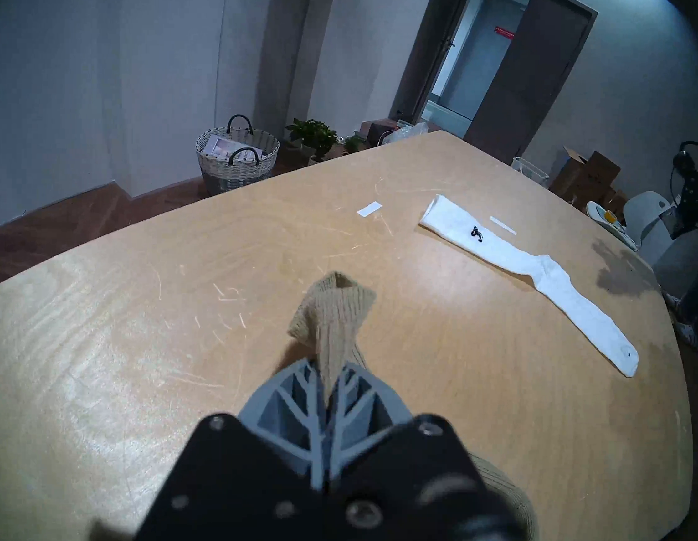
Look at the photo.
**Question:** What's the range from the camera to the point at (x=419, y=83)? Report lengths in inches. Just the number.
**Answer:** 150.6

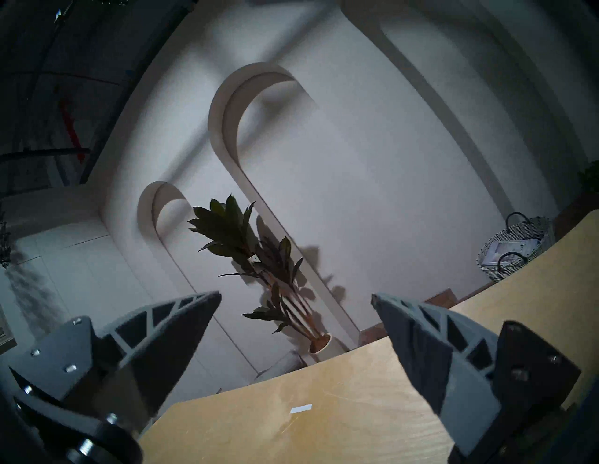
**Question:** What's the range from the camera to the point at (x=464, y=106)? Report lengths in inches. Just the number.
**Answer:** 50.6

